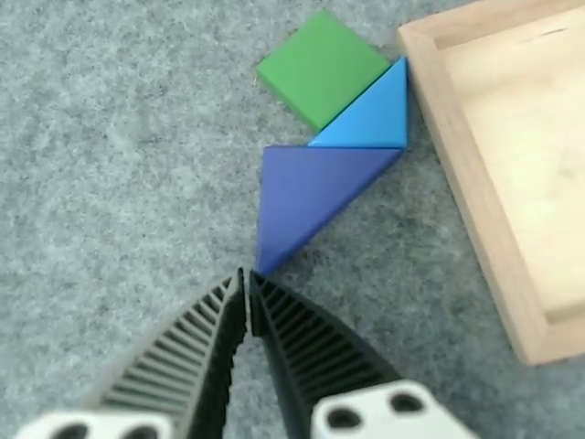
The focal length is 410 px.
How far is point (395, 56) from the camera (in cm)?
15.7
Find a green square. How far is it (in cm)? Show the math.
Pixel: (321, 67)
Edge pixels: (285, 101), (356, 35)
Size in pixels = √((356 − 285)² + (101 − 35)²) = 97 px
Physical size ≈ 3.6 cm
Depth = focal length × physical size ÷ size in pixels = 410 × 3.6 ÷ 97 = 15.2 cm
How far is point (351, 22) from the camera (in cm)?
16.2
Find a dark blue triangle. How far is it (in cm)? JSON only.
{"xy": [311, 192], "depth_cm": 13.9}
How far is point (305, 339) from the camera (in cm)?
9.4
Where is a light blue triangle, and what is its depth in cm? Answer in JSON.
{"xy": [375, 115], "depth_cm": 14.2}
